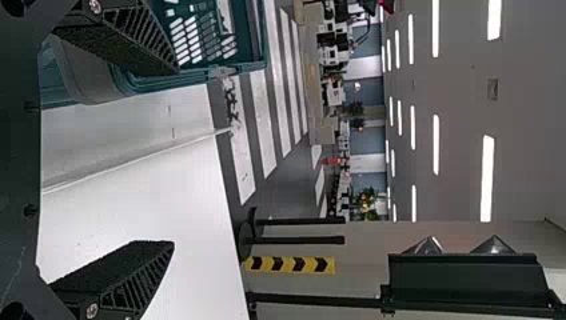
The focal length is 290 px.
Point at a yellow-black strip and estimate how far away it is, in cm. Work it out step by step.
Pixel: (274, 264)
Edges: (246, 264), (334, 266)
Span in pixels = √((334 - 246)² + (266 - 264)²) = 88 px
Physical span ≈ 76.7 cm
Distance from the camera = focal length · physical span / span in pixels = 290 · 76.7 / 88 = 252.8 cm
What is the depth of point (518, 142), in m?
3.01
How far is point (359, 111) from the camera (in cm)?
1172.5
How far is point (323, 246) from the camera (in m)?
2.66
